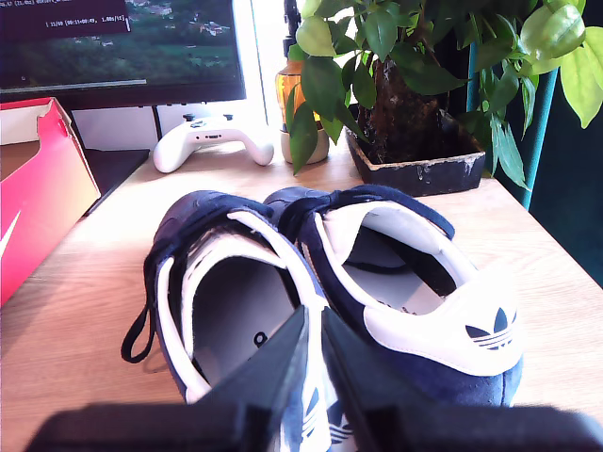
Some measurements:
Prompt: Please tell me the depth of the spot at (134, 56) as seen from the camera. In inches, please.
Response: 16.4in

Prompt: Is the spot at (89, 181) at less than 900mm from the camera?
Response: yes

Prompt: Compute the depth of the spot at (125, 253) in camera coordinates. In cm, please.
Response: 40.4cm

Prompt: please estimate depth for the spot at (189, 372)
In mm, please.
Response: 192mm

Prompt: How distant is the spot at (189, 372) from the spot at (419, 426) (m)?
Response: 0.159m

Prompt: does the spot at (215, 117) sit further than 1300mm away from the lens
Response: no

